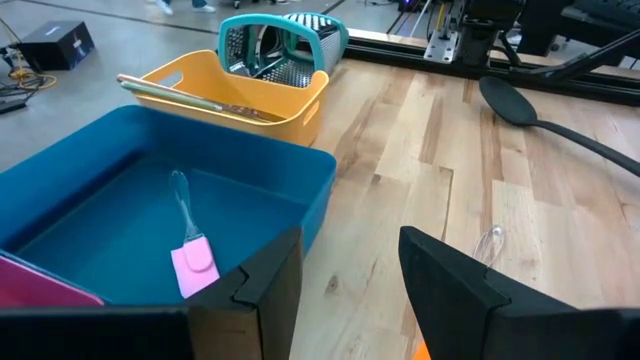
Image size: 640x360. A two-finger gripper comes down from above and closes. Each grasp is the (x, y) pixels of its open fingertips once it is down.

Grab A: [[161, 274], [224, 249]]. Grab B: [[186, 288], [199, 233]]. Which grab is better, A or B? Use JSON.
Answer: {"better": "A", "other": "finger_hits_object"}

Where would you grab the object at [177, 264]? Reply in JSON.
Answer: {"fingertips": [[162, 274], [224, 249]]}

